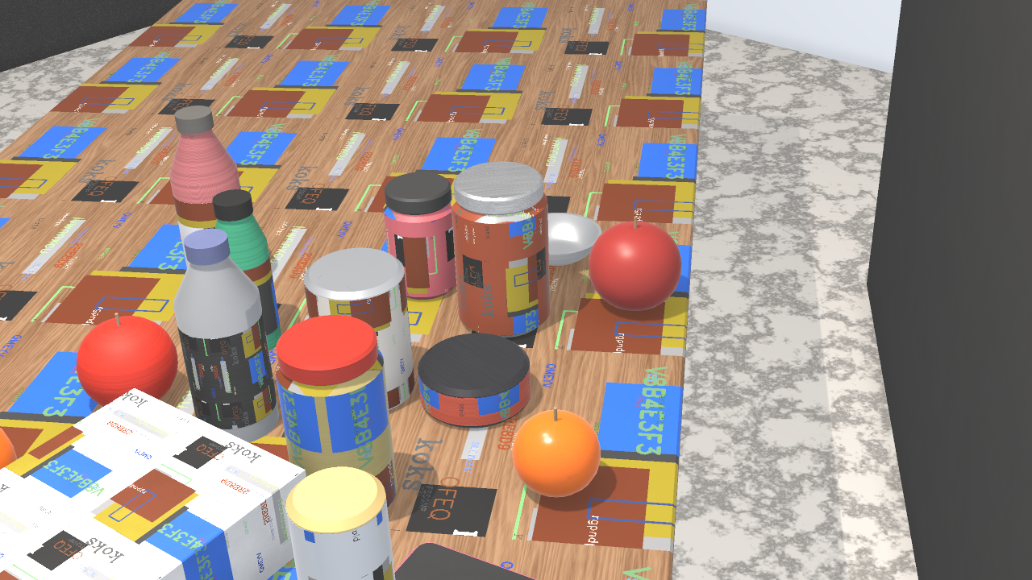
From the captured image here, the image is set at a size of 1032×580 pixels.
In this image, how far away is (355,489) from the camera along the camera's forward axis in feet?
2.205

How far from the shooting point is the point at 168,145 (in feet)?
4.632

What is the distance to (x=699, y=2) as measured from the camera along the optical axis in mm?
1783

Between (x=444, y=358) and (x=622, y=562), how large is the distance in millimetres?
229

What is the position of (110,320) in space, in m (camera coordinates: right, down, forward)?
(-0.309, 0.023, 0.961)

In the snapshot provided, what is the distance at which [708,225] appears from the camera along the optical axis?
249.1cm

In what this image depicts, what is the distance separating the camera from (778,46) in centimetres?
335.0

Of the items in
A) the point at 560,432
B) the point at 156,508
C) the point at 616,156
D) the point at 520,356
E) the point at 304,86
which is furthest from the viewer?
the point at 304,86

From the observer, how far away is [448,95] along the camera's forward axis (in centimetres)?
151.1

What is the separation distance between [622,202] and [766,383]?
2.809 ft

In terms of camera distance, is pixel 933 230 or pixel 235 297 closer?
pixel 235 297

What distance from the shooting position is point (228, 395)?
0.907 m

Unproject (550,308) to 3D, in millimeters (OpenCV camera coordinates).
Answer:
(29, 16, 1081)

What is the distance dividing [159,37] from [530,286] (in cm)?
93.8

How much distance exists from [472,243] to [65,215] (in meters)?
0.499

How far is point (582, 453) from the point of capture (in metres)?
0.838
